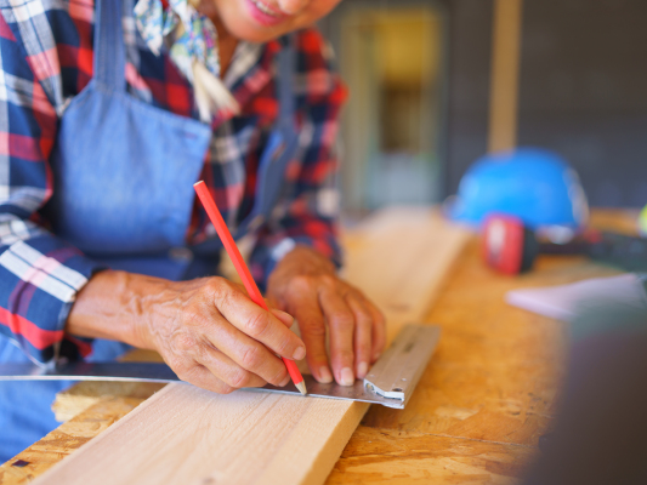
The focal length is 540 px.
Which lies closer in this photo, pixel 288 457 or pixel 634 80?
pixel 288 457

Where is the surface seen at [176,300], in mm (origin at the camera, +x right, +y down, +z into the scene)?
(-162, 64, 591)

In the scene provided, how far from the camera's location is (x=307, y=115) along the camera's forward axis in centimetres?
114

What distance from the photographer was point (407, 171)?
6.83 metres

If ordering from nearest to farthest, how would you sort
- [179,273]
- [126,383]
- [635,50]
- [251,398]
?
[251,398] < [126,383] < [179,273] < [635,50]

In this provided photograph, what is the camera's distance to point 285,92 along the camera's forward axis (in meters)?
1.03

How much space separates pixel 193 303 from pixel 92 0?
18.3 inches

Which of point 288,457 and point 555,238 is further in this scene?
point 555,238

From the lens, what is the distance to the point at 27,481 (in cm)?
45

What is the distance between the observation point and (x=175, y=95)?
823 mm

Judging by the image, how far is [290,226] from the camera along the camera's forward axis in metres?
1.18

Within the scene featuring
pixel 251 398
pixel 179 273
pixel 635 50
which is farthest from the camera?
pixel 635 50

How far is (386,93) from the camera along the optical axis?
796 centimetres

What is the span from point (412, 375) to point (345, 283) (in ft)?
0.65

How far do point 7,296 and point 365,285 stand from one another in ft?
2.08

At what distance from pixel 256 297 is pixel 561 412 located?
0.31 m

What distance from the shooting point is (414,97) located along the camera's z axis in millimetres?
7829

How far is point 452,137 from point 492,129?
0.34m

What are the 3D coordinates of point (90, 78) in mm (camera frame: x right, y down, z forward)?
(-324, -229, 744)

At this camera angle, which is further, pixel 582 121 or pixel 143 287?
pixel 582 121

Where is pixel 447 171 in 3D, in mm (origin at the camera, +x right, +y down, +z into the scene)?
(1128, -647, 4883)

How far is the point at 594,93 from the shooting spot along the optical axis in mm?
4308

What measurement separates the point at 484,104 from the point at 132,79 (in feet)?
14.1
